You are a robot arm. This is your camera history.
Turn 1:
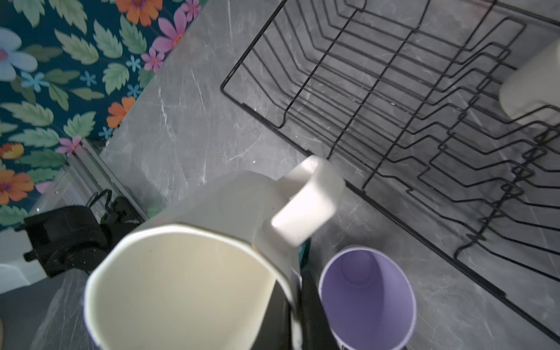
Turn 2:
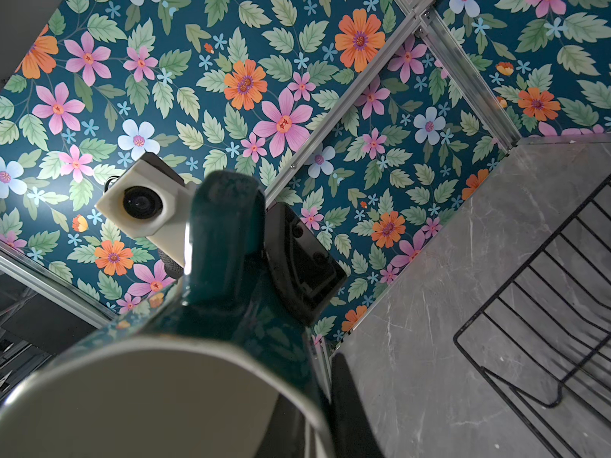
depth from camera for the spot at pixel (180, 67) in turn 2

56.2 cm.

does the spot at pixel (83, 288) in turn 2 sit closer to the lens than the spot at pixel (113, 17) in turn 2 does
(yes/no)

No.

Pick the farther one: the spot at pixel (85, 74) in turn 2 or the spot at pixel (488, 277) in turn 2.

The spot at pixel (85, 74) in turn 2.

